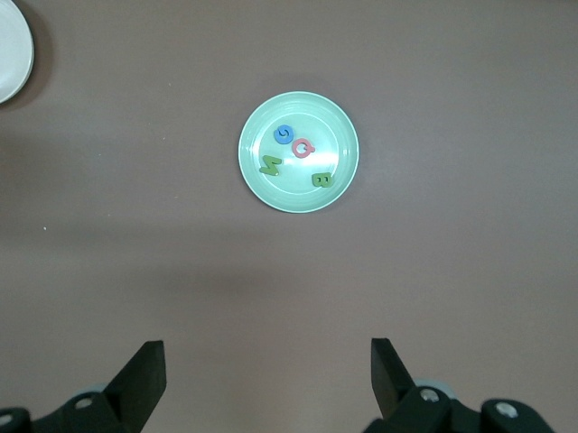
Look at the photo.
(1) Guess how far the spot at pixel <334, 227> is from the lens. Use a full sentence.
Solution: The z-distance from the camera to the spot at pixel <334, 227> is 60.6 centimetres.
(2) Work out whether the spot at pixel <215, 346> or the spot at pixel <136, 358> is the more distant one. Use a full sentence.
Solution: Seen from the camera, of the spot at pixel <215, 346> and the spot at pixel <136, 358> the further one is the spot at pixel <215, 346>.
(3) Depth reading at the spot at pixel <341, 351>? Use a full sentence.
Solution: Along the camera's viewing axis, the spot at pixel <341, 351> is 62.2 centimetres out.
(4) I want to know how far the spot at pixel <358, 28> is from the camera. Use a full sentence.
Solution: Seen from the camera, the spot at pixel <358, 28> lies at a depth of 58.0 centimetres.
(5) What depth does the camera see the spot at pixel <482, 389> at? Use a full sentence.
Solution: Looking through the camera, the spot at pixel <482, 389> is about 62.6 centimetres away.
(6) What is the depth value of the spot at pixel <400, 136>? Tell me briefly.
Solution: The depth of the spot at pixel <400, 136> is 59.4 centimetres.
